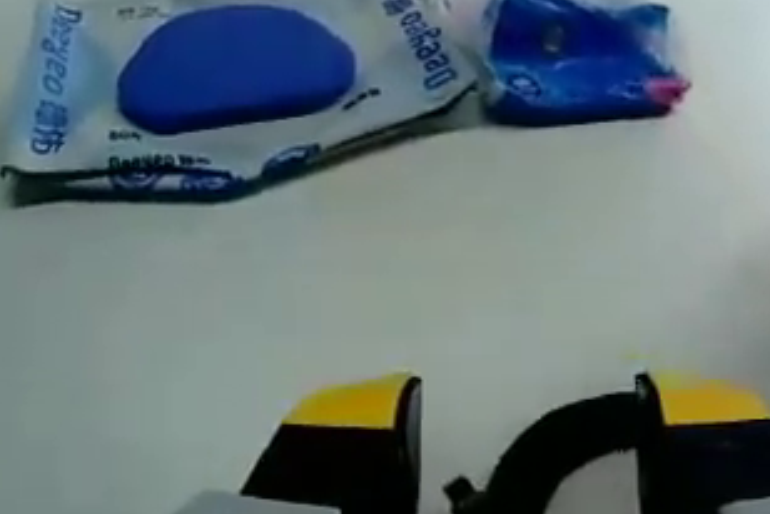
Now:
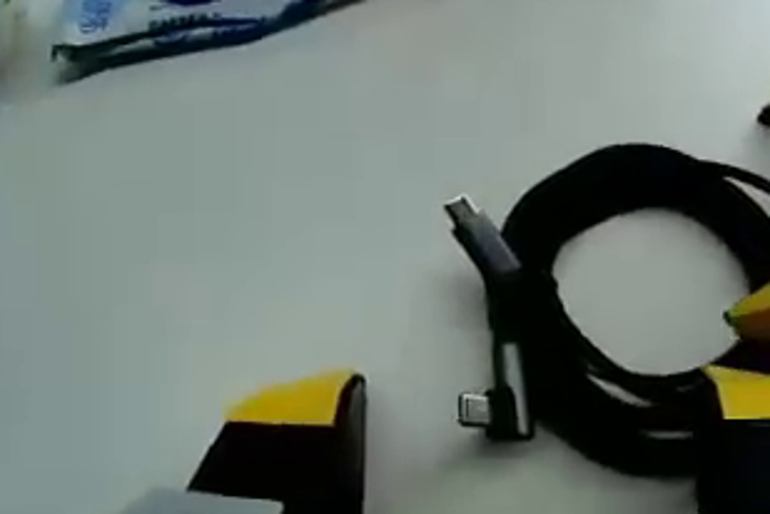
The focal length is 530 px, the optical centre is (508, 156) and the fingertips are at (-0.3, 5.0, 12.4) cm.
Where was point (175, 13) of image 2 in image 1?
[139, 150]
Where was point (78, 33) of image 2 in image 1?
[29, 152]
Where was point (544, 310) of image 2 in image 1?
out of view
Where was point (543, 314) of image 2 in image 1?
out of view
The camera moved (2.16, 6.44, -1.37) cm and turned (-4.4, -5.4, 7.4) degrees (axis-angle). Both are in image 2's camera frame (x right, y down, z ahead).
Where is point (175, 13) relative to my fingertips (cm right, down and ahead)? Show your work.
In image 1: (139, 150)
Lens distortion: too large to triangulate
Depth ≈ 19.4 cm
Right of the camera ≈ -14.7 cm
Down from the camera ≈ -6.3 cm
From the fingertips = (right, down, depth) − fingertips = (-14.7, -6.3, 19.4) − (-0.3, 5.0, 12.4) = (-14.4, -11.3, 7.0) cm
Would the fingertips close on that exact spot? no
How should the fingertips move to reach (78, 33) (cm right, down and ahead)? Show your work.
In image 1: (29, 152)
Lens distortion: too large to triangulate
Depth ≈ 17.1 cm
Right of the camera ≈ -19.0 cm
Down from the camera ≈ -5.4 cm
From the fingertips = (right, down, depth) − fingertips = (-19.0, -5.4, 17.1) − (-0.3, 5.0, 12.4) = (-18.7, -10.4, 4.7) cm
Would the fingertips close on that exact spot? no
